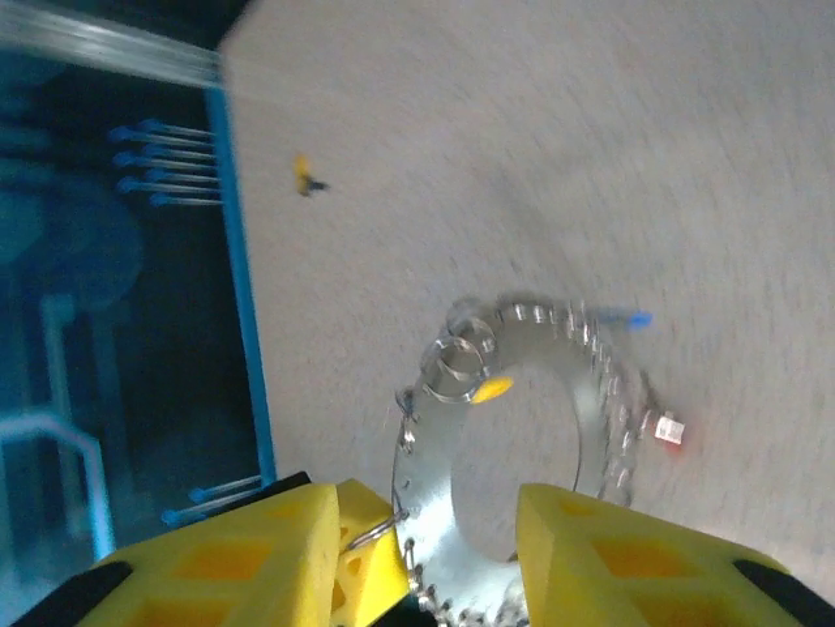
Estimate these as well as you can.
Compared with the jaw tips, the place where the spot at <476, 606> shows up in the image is lower.
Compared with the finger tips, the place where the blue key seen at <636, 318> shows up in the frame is higher.
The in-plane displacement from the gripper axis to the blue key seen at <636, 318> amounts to 5.4 inches to the right and 2.9 inches down.
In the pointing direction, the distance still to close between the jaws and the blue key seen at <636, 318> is 9.0 inches.
